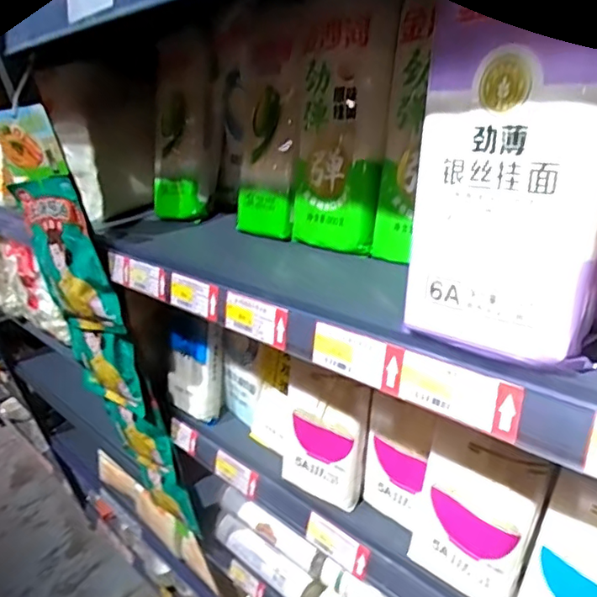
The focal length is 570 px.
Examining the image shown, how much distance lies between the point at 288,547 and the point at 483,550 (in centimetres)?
48.9

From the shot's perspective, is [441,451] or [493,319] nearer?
[493,319]

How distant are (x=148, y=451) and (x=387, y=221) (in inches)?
25.49

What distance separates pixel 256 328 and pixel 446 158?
263 millimetres

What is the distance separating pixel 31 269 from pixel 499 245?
3.513ft

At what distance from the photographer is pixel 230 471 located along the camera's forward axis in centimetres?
81.0

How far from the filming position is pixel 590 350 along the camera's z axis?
375 millimetres

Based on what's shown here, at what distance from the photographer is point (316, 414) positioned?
2.226 ft

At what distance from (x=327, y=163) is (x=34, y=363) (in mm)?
1680

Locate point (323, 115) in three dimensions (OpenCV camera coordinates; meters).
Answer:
(0.026, -0.195, 0.603)

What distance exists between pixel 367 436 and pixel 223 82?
0.53m

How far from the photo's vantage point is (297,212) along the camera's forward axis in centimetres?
65.8

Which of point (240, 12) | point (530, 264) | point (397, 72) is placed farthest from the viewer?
point (240, 12)

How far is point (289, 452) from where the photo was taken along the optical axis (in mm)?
728

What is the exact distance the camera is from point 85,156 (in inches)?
37.36

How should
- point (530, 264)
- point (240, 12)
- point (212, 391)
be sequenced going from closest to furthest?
point (530, 264)
point (240, 12)
point (212, 391)

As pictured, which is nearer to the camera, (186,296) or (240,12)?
(186,296)

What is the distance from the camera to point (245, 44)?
0.74 m

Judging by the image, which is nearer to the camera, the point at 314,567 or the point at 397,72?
the point at 397,72

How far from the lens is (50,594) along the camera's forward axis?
207.1 cm

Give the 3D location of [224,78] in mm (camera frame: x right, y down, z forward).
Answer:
(-106, -313, 804)

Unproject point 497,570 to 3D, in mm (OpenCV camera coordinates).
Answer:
(184, 252, 523)

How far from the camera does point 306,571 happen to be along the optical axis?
0.92m
